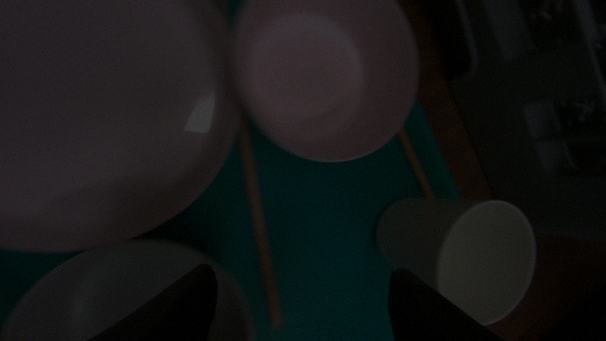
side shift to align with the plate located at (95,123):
12.9 centimeters to the left
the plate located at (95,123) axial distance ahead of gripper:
11.1 centimeters
